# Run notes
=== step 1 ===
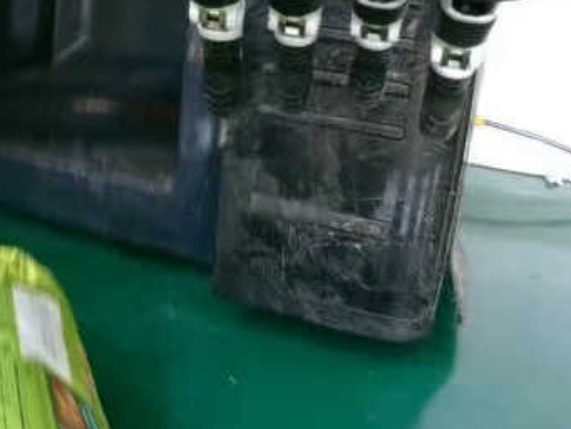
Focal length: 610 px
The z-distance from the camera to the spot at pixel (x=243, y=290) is 272 mm.
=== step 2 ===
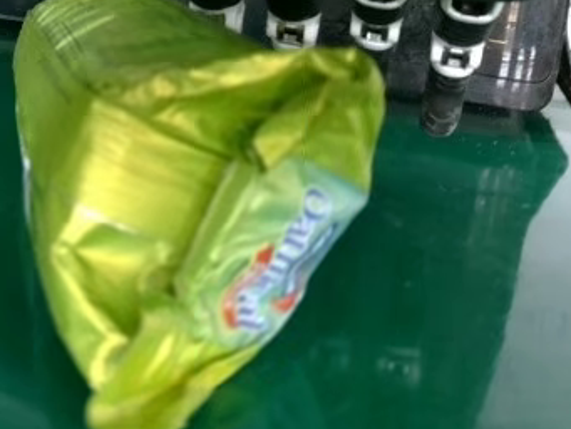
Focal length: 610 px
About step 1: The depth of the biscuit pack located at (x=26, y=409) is 140 mm.
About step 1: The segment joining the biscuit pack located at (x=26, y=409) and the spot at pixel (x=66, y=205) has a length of 185 mm.
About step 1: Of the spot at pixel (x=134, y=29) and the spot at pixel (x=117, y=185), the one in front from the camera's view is the spot at pixel (x=117, y=185).
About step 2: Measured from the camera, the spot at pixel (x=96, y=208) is 76 mm away.
